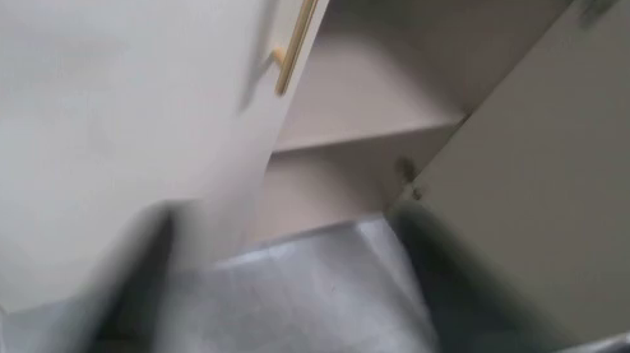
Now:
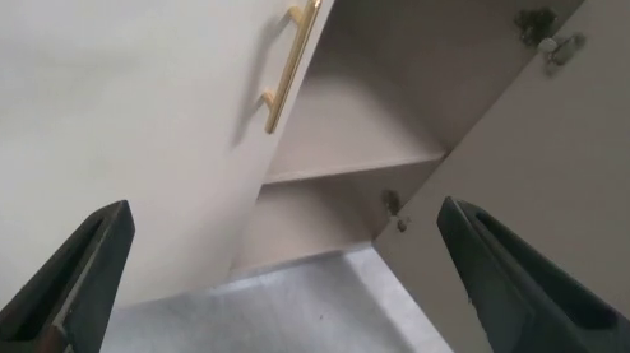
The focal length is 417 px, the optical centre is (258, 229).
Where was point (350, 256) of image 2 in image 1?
[362, 227]
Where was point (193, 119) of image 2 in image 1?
[196, 81]
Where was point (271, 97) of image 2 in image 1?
[281, 55]
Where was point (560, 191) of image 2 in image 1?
[590, 156]
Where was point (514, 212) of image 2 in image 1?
[538, 178]
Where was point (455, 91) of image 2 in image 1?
[478, 49]
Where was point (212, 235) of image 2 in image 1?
[220, 206]
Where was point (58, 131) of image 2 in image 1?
[50, 96]
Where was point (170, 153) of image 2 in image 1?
[173, 119]
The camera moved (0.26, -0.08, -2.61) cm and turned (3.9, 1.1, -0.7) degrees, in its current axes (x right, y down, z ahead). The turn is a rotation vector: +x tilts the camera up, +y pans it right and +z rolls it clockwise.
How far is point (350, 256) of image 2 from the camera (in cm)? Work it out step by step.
Same point in image 1: (362, 227)
Lens distortion: small
Corrected for the turn = (362, 227) rotated by (-3.9, -1.1, 0.7) degrees = (354, 257)
Disparity in x = 354 - 350 = 4 px, too small to triangulate
Estimated depth ≈ 108.5 cm
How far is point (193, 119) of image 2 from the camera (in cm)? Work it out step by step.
Same point in image 1: (196, 81)
Lens distortion: small
Corrected for the turn = (196, 81) rotated by (-3.9, -1.1, 0.7) degrees = (191, 111)
Disparity in y = 111 - 119 = -8 px, too small to triangulate
Estimated depth ≈ 42.3 cm
